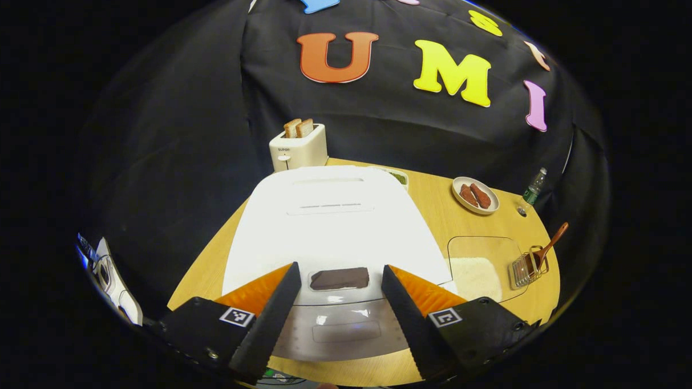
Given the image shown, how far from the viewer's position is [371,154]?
2.254 feet

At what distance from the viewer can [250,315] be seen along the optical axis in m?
0.067

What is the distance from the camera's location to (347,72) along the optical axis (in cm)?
53.1

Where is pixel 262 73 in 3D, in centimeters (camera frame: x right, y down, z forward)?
(-33.8, -56.0, 52.3)

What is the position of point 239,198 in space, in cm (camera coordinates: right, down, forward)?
(-49.4, 2.1, 74.6)

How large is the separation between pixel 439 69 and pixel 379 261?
0.724 meters

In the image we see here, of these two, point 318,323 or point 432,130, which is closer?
point 318,323

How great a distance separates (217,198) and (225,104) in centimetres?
44.0

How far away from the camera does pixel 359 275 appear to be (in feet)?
0.516

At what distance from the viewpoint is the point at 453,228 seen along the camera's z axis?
40.5cm

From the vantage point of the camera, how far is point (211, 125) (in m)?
0.500

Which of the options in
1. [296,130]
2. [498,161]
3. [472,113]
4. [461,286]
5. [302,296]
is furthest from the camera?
[498,161]

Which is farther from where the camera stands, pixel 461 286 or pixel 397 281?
pixel 461 286

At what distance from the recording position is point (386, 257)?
0.575 ft

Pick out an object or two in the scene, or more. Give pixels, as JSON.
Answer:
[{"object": "white rice cooker", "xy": [331, 217]}]

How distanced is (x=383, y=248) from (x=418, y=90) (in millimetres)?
632

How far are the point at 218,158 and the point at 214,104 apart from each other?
0.251 m

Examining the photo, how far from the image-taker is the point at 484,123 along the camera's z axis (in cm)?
52.1
